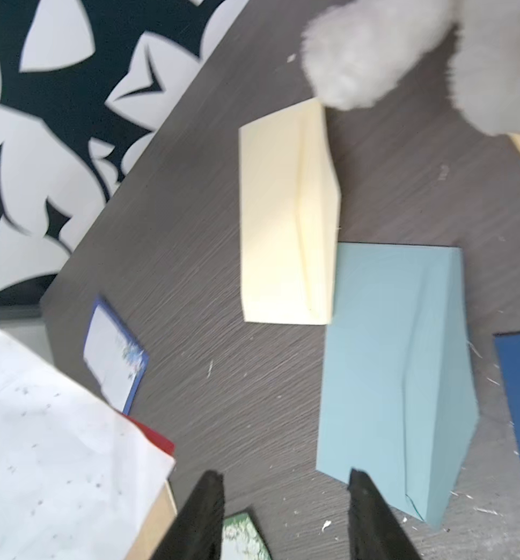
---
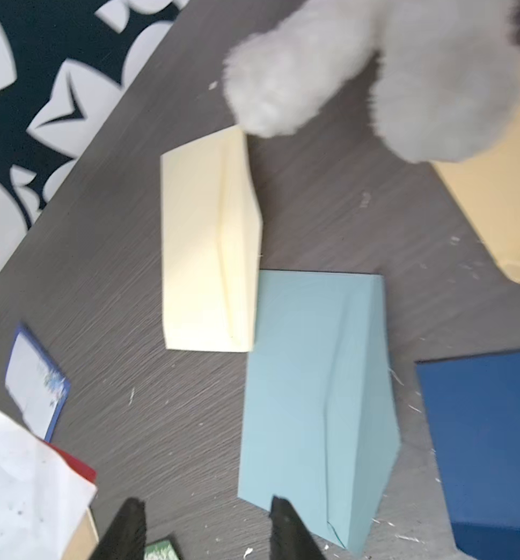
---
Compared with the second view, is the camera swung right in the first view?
no
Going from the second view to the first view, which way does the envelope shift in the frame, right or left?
right
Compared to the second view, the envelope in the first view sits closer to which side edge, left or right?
right
